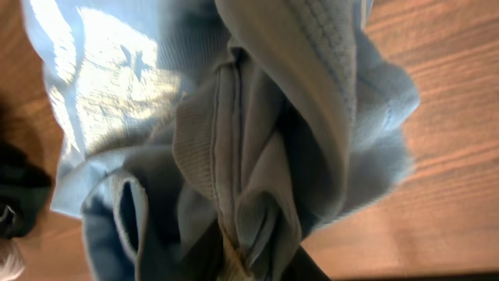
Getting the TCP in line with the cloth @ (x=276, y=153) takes 10 millimetres to the right and 31 millimetres up.
